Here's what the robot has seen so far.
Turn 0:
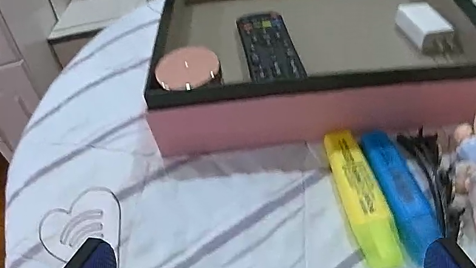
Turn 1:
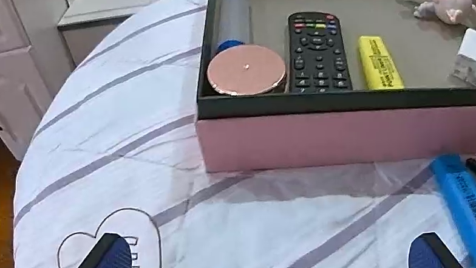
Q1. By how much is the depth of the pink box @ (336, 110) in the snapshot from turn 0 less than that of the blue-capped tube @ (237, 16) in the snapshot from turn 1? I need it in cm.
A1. 5.1

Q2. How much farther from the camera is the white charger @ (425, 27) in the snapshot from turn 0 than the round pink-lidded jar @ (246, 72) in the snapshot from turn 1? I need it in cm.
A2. 11.1

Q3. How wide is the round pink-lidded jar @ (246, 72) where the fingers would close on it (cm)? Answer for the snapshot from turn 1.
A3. 4.4

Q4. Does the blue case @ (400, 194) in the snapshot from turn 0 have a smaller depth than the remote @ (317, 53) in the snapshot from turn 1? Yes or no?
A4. Yes

